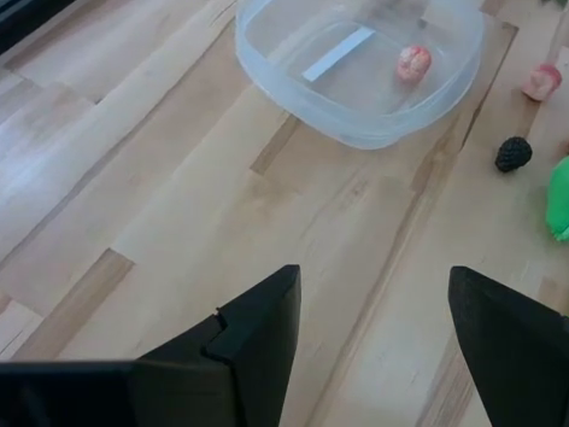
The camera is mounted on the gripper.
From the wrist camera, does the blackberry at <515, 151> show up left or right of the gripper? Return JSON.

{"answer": "right"}

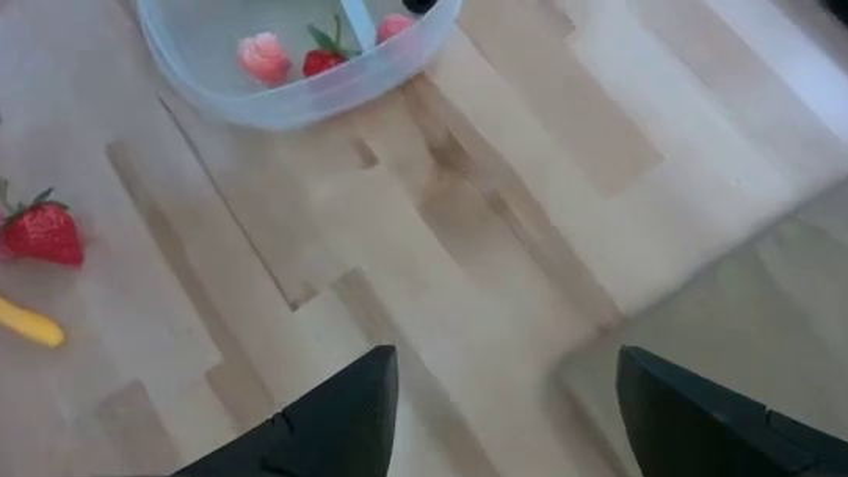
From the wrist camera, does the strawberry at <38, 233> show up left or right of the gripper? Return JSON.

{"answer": "left"}

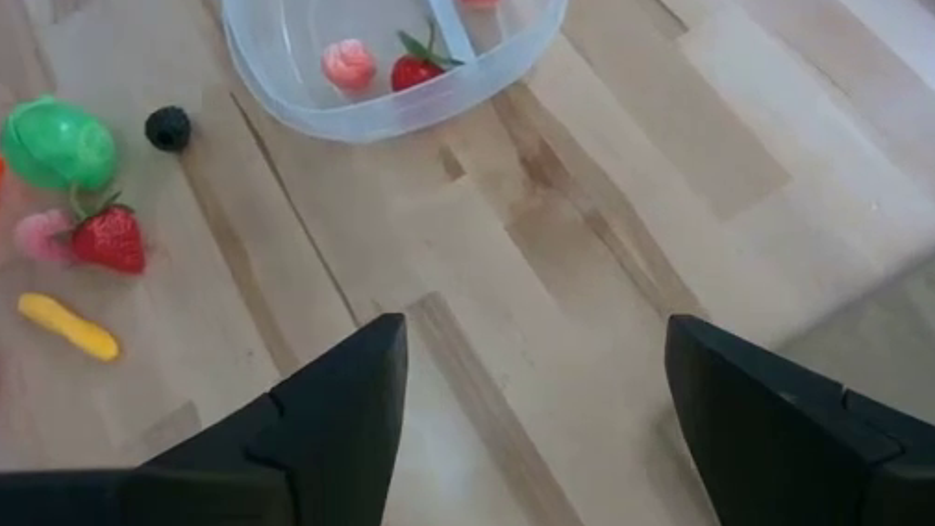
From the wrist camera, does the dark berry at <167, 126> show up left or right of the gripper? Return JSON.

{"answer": "left"}

